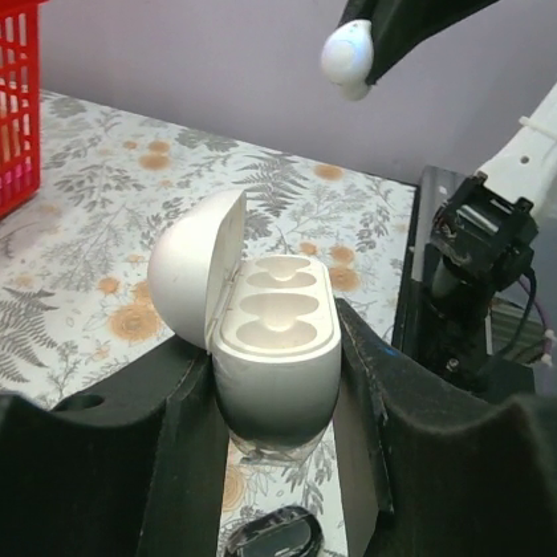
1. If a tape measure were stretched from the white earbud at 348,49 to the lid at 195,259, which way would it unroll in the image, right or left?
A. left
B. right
A. left
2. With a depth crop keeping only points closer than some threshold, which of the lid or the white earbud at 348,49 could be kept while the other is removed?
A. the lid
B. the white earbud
A. the lid
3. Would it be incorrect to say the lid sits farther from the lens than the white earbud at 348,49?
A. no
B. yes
B. yes
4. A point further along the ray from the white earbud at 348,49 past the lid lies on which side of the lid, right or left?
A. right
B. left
B. left
